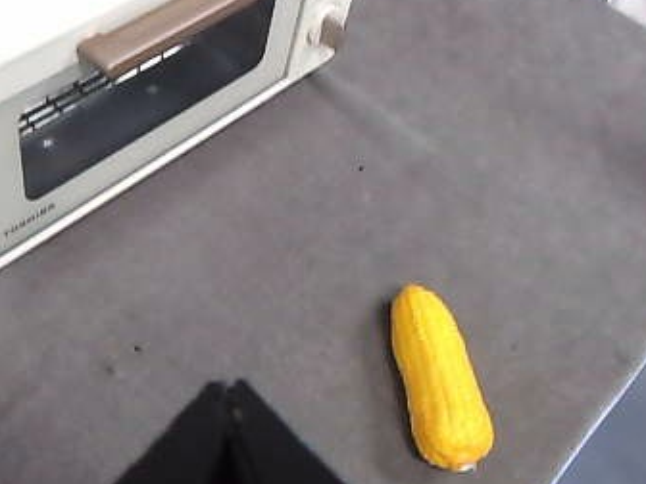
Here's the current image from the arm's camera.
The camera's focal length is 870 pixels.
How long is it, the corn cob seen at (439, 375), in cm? Approximately 13.1cm.
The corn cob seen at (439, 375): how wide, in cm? Approximately 4.8cm.
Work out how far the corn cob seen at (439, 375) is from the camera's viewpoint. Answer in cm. Approximately 55.4cm.
